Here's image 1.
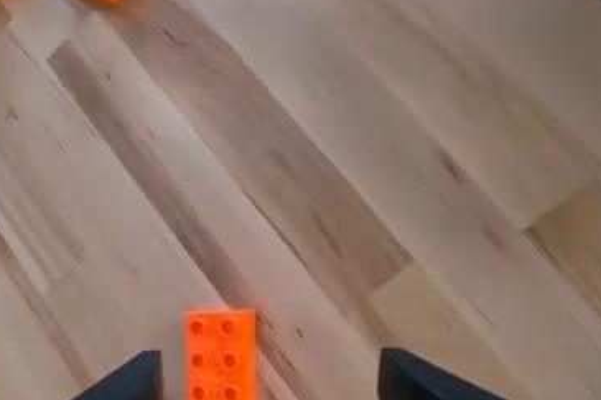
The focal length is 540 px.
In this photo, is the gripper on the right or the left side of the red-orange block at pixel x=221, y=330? right
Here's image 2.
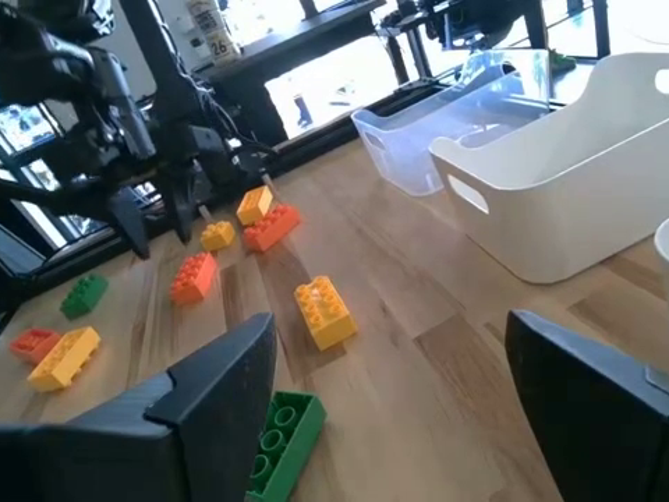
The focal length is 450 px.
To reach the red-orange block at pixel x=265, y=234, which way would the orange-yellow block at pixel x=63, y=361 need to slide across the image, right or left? right
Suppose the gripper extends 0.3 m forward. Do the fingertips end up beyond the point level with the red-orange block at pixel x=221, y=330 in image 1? yep
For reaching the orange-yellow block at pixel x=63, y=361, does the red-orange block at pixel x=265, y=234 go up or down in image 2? down
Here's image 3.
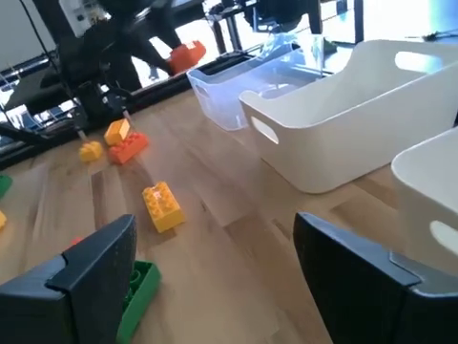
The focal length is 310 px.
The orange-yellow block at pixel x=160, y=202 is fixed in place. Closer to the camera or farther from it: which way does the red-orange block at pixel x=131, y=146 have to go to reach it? closer
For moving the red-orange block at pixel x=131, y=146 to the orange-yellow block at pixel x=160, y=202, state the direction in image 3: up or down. down
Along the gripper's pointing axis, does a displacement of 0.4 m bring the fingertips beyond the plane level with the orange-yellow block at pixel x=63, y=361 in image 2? yep
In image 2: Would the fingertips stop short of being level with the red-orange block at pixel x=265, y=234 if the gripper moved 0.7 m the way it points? nope
